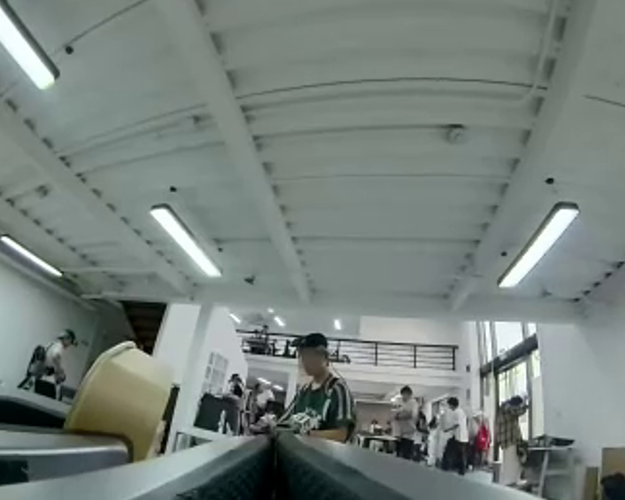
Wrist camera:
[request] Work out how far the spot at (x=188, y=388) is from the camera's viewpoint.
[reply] 3.90 meters.
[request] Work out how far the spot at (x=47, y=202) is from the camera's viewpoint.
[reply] 3.00 meters.
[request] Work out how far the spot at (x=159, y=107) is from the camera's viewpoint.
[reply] 1.98 meters.
